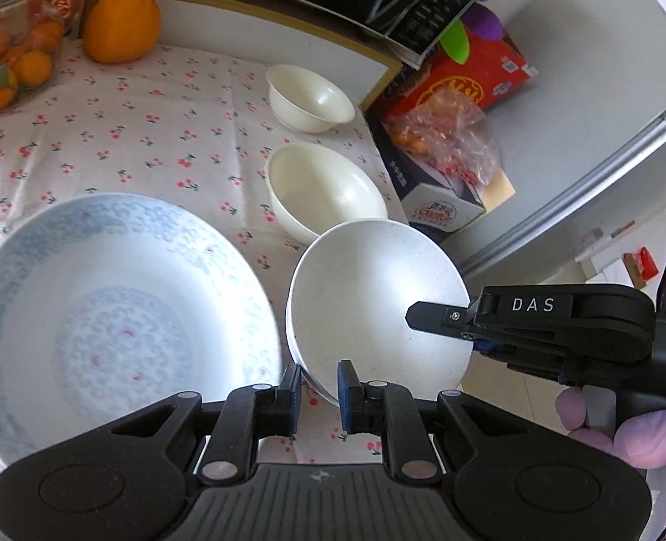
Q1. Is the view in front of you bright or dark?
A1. Bright and evenly lit.

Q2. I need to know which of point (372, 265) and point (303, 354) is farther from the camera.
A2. Point (372, 265).

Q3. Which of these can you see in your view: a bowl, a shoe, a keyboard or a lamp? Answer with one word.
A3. Bowl

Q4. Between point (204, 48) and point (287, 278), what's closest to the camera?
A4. Point (287, 278).

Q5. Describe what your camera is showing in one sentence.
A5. A black gripper is holding a white bowl over a table with a cherry-print cloth, next to a large blue-patterned dish and two other white bowls, with fruit and boxes in the background.

